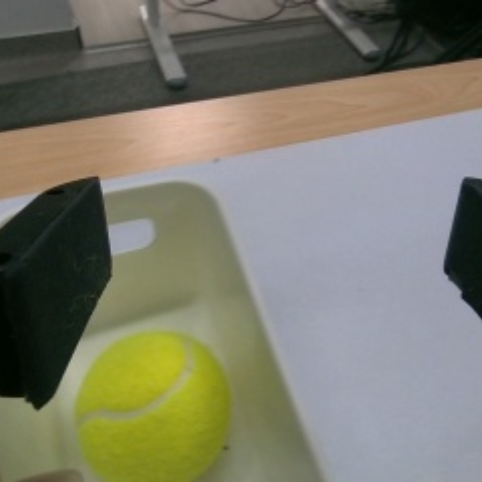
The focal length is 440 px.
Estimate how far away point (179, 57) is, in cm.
164.6
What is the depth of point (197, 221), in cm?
20.3
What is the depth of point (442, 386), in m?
0.241
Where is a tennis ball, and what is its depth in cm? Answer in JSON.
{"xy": [155, 392], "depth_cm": 17.3}
